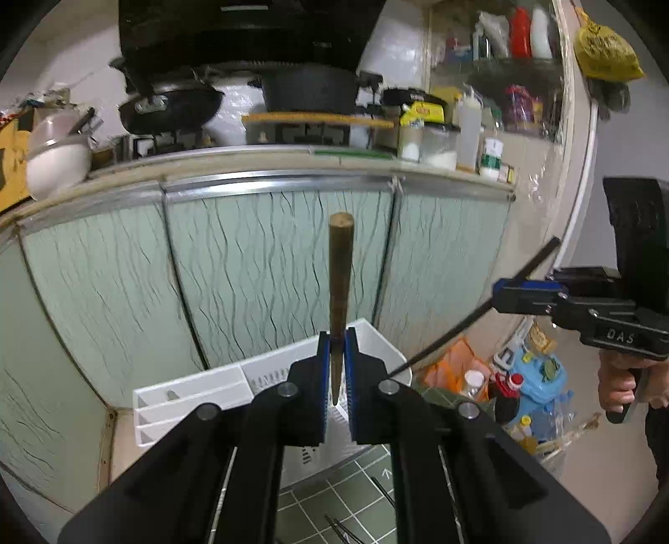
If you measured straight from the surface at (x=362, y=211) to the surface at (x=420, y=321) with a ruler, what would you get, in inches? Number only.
16

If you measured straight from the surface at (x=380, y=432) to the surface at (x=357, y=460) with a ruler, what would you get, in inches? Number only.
12

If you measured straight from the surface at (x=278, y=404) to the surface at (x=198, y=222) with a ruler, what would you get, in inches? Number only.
17

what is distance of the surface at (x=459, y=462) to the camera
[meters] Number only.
0.05

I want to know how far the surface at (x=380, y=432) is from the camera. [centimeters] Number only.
6

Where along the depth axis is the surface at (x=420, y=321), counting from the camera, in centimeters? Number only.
73

